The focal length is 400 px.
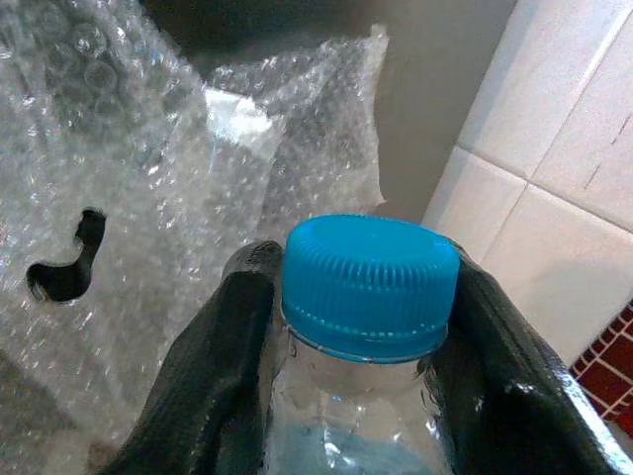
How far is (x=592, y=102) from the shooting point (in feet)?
1.480

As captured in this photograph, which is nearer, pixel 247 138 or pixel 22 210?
pixel 22 210

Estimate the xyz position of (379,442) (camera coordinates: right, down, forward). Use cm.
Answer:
(1.1, 3.7, 7.0)

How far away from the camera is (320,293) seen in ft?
0.204

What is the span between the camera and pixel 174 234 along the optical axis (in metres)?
0.159

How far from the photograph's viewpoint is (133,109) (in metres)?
0.139

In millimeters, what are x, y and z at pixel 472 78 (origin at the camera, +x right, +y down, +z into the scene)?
(188, -184, 486)

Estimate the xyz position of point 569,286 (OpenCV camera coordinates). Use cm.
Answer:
(31.7, 7.0, 50.3)

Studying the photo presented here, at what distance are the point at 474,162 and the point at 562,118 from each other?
0.117 m

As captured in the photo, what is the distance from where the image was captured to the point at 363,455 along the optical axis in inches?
2.74

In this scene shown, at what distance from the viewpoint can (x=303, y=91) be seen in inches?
9.05

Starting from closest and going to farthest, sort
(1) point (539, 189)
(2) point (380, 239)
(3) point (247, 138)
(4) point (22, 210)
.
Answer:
1. (2) point (380, 239)
2. (4) point (22, 210)
3. (3) point (247, 138)
4. (1) point (539, 189)

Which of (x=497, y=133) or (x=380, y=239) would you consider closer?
(x=380, y=239)

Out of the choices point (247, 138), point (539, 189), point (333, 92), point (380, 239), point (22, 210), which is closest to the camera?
point (380, 239)

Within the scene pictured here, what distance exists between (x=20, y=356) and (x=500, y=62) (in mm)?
560

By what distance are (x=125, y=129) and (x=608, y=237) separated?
1.715ft

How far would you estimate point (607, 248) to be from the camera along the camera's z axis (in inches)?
18.43

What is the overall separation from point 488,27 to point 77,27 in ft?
1.464

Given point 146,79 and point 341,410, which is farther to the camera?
point 146,79

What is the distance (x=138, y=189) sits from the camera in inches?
5.78

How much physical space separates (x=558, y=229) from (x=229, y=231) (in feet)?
1.542

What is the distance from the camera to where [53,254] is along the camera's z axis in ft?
0.439

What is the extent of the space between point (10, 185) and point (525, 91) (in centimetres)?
53.7
